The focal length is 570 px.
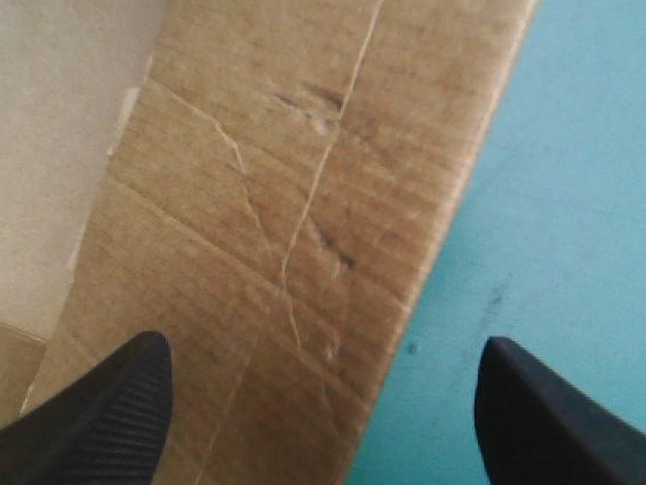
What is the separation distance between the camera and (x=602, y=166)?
0.208 meters

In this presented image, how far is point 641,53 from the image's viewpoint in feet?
0.665

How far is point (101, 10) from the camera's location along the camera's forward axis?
0.210m

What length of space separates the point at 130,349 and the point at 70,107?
142 millimetres

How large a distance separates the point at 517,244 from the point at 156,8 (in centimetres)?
16.0

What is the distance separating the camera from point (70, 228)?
222 mm

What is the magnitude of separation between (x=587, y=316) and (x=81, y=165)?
0.655 ft

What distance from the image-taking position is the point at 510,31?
97 mm

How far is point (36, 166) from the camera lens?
219 millimetres

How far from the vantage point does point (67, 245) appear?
0.223m

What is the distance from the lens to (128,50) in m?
0.211

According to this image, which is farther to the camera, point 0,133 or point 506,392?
point 0,133

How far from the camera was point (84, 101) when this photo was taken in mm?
215

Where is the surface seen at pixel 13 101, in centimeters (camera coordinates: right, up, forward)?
(-11.8, 5.4, 21.6)

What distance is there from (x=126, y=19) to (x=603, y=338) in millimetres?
213

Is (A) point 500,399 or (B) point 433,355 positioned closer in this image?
(A) point 500,399

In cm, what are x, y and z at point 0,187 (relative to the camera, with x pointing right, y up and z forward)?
(-12.5, 2.2, 22.1)

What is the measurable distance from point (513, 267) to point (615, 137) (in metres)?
0.059

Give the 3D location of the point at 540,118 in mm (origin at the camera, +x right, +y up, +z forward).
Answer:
(79, 45, 208)

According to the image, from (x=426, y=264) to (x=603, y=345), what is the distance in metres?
0.146
